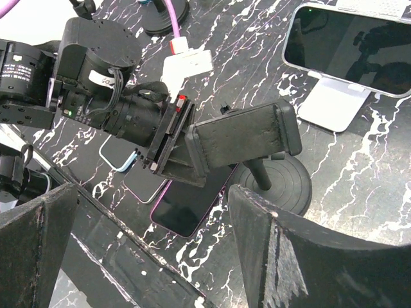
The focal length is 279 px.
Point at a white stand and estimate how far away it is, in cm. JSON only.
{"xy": [333, 102], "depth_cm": 38.2}
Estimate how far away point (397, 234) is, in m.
0.307
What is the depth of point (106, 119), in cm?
31.1
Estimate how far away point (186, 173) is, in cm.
35.4
